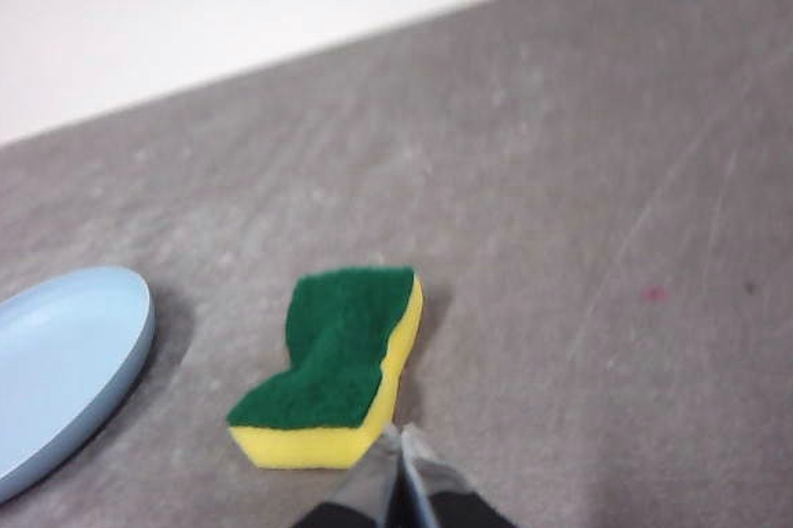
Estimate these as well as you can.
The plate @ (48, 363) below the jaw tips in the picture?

no

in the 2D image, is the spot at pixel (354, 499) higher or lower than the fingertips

lower

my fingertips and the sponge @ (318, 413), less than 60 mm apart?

no

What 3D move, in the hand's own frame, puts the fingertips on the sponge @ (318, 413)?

33 mm to the left; 49 mm down; 102 mm forward

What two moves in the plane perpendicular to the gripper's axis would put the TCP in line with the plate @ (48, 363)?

227 mm to the left; 95 mm down

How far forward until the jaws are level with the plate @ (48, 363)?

251 mm

